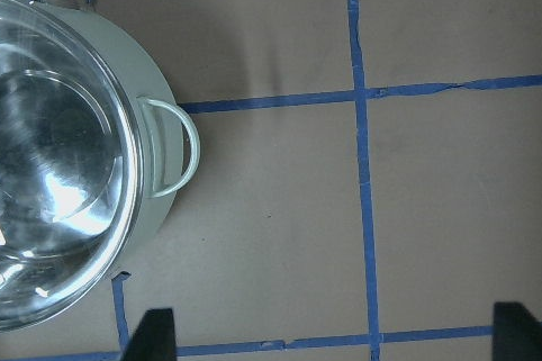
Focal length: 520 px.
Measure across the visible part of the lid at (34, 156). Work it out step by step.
True span ≈ 22.9 cm
Opposite edges: (34, 2), (34, 322)
Apparent span = 322 − 2 = 320 px
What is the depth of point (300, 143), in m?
0.486
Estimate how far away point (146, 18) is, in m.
0.475
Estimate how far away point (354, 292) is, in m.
0.500
